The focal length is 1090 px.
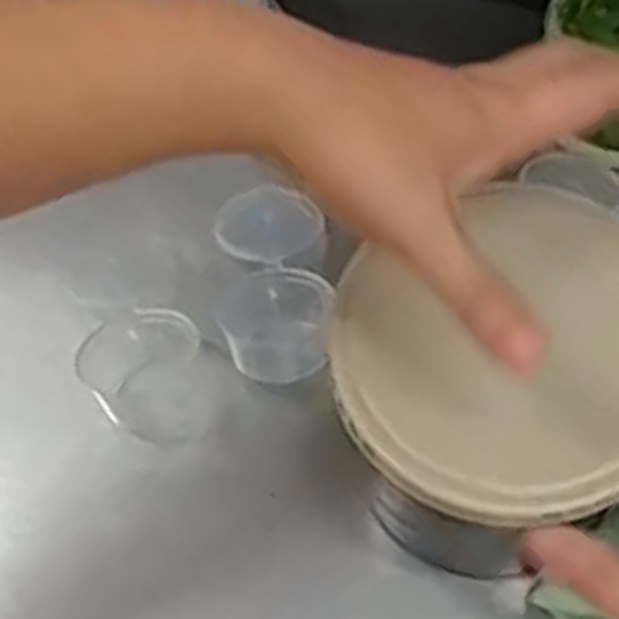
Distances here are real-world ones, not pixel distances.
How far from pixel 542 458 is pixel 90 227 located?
0.254m

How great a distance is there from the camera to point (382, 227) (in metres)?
0.308

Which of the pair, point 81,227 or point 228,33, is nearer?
point 228,33

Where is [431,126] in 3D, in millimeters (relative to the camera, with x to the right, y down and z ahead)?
(35, -52, 309)

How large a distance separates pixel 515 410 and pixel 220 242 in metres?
0.196

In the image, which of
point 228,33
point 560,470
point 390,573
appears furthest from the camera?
point 390,573

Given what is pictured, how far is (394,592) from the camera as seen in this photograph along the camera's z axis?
0.437 meters

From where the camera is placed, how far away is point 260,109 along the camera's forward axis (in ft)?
0.963

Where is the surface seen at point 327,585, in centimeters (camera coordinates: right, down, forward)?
(0.7, 11.4, 44.5)

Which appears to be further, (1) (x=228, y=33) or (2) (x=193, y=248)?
(2) (x=193, y=248)

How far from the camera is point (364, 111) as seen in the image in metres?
0.304

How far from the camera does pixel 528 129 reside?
32.3 cm

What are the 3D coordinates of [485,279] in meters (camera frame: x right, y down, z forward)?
(0.050, -0.008, 0.304)

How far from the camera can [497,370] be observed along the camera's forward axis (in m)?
0.367

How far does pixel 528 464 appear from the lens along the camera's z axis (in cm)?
35.6

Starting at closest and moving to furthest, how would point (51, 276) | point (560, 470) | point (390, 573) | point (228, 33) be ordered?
point (228, 33)
point (560, 470)
point (390, 573)
point (51, 276)

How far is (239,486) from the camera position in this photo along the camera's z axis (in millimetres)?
468

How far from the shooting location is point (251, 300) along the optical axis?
19.28 inches

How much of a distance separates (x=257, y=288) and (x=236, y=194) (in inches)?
2.38

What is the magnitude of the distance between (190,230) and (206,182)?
0.028 metres

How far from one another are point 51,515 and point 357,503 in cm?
13.1

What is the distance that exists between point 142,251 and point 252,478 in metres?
0.120

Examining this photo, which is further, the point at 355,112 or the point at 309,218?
the point at 309,218
